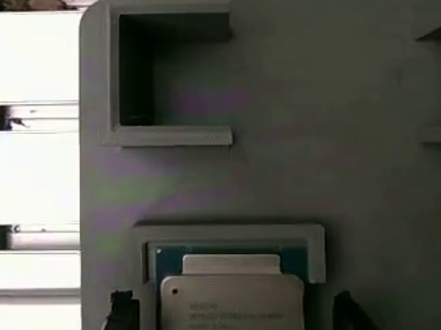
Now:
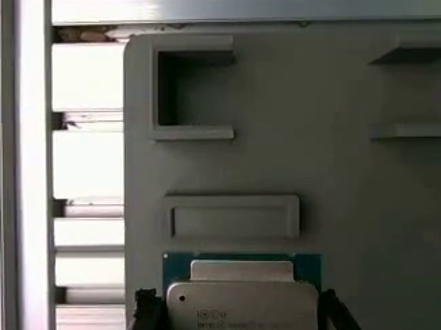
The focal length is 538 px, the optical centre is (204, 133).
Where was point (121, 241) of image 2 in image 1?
[77, 283]
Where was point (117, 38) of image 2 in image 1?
[77, 6]
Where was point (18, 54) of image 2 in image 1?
out of view
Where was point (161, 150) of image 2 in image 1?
[129, 161]
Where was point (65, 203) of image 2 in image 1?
[9, 229]
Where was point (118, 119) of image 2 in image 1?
[73, 116]
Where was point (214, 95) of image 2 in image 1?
[208, 82]
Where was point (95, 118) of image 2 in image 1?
[47, 114]
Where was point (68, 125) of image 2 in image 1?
[12, 123]
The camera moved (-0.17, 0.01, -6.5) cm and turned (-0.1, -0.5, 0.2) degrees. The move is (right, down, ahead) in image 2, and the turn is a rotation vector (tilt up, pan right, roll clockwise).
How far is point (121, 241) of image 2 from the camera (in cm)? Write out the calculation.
Match in image 1: (77, 283)
Lens distortion: small
With the camera's turn undone = (77, 283) rotated by (0.1, 0.5, -0.2) degrees = (83, 282)
Parallax in y = 282 - 241 = 41 px
Pixels from centre = 282 - 133 = 149 px
Depth = (focal length * move down - pixels from centre * move ahead) / parallax = (538 * 0.01 - 149 * (-6.5)) / 41 = (5.38 - (-968.5)) / 41 = 973.88 / 41 = 23.8 cm
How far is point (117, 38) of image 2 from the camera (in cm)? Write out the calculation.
Match in image 1: (77, 6)
Lens distortion: small
With the camera's turn undone = (77, 6) rotated by (0.1, 0.5, -0.2) degrees = (81, 6)
Parallax in x = 81 - 117 = -36 px
Pixels from centre = 81 - 204 = -123 px
Depth = (focal length * move right - pixels from centre * move ahead) / parallax = (538 * (-0.17) - (-123) * (-6.5)) / (-36) = (-91.46 - 799.5) / (-36) = -890.96 / (-36) = 24.7 cm
